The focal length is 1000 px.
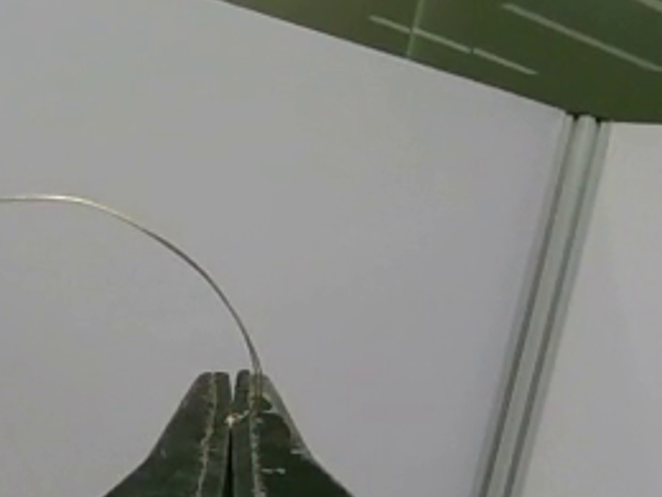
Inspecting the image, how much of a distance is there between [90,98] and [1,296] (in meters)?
0.16

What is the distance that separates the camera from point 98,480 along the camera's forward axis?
74.2 centimetres

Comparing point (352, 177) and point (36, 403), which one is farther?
point (352, 177)

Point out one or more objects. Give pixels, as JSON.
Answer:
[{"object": "thin wire light string", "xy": [52, 197]}]

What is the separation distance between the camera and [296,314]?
819 millimetres

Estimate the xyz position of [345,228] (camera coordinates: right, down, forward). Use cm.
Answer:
(1.0, -1.7, 83.4)

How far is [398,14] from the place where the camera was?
4.518ft

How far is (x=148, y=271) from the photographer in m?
0.75

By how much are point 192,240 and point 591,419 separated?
38.3 cm

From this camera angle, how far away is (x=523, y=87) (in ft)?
3.71

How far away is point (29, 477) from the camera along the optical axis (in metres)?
0.71

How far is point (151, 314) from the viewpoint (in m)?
0.75

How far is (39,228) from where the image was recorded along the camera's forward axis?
70.2 cm

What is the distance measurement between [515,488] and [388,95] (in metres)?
0.38

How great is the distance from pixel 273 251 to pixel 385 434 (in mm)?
201

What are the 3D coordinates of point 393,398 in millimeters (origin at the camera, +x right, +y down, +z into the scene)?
(53, 131, 877)

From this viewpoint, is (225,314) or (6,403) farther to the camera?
(225,314)
